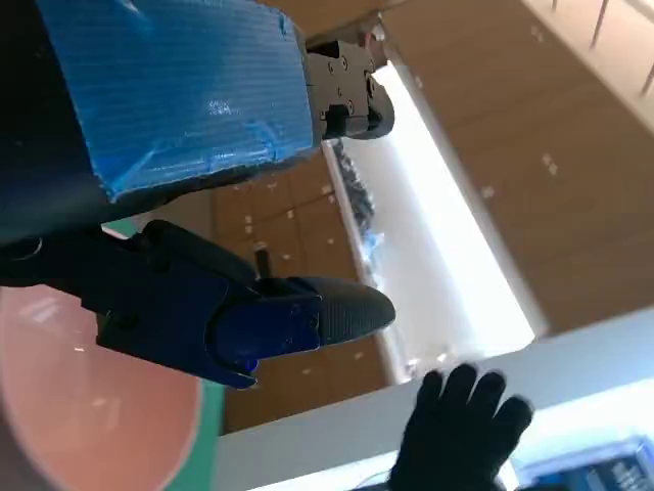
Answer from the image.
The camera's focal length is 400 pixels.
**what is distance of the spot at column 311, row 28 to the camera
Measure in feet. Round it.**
11 ft.

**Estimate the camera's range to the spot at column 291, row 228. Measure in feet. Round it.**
8 ft.

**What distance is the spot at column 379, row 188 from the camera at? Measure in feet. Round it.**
9 ft.

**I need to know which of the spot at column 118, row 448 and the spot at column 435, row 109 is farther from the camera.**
The spot at column 435, row 109.

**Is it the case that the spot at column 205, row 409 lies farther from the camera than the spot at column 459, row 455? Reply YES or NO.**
YES.

